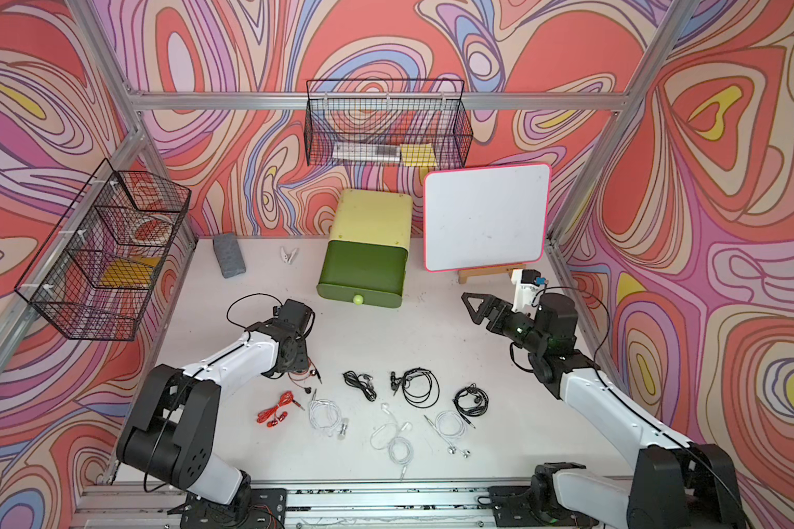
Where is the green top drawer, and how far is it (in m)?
(365, 273), 0.940 m
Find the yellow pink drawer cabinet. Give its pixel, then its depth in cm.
(365, 216), 97.3 cm
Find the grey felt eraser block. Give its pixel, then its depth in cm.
(226, 246), 116.6 cm
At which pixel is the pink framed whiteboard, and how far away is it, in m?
(481, 217), 1.027 m
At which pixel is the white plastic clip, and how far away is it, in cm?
(285, 258), 114.2 cm
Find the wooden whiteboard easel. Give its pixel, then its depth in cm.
(462, 275), 107.6 cm
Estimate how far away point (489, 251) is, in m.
1.062
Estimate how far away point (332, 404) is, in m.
0.880
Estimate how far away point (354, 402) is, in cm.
89.3
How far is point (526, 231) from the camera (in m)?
1.063
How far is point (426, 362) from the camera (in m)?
0.952
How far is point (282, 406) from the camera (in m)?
0.881
